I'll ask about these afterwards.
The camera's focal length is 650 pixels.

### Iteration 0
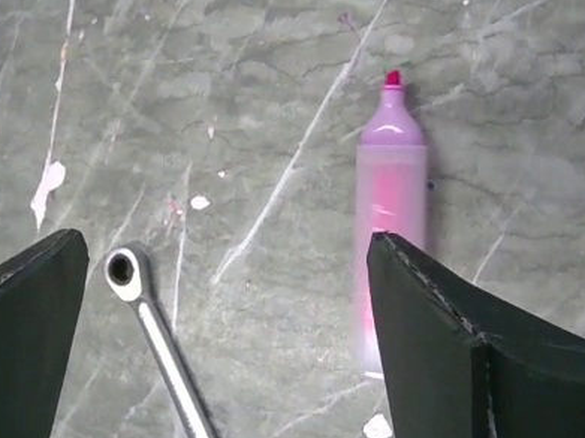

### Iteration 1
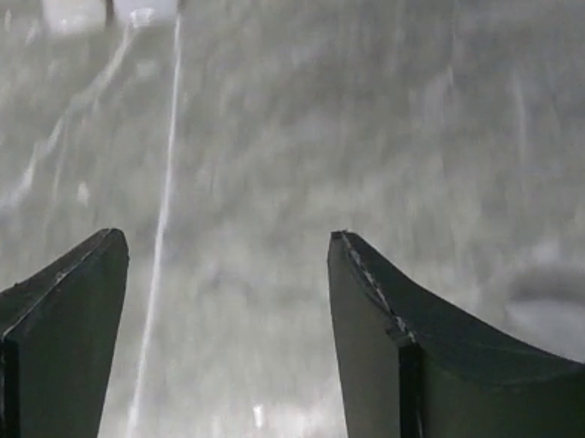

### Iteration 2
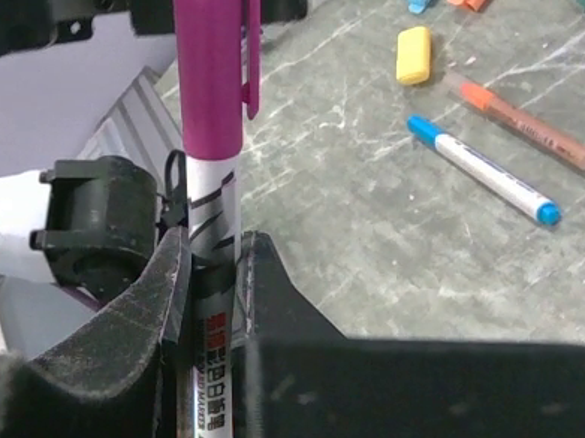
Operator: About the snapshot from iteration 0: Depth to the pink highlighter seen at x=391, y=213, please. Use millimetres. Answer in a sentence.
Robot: The camera sees the pink highlighter seen at x=391, y=213 at a depth of 217 millimetres.
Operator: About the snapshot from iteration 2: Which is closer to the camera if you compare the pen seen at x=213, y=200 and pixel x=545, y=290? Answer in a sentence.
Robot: Depth-wise, of the pen seen at x=213, y=200 and pixel x=545, y=290, the nearer is the pen seen at x=213, y=200.
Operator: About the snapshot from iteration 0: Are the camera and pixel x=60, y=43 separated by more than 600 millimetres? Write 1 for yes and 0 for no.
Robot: 0
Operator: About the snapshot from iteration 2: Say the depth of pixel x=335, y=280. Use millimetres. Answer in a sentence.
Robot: By my estimate, pixel x=335, y=280 is 448 millimetres from the camera.
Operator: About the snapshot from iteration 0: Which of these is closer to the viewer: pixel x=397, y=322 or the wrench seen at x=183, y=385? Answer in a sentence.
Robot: Looking at pixel x=397, y=322 and the wrench seen at x=183, y=385, the camera sits closer to pixel x=397, y=322.
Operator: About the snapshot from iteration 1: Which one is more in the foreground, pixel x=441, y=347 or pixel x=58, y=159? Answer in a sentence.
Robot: Comparing pixel x=441, y=347 and pixel x=58, y=159, the smaller distance from the camera belongs to pixel x=441, y=347.
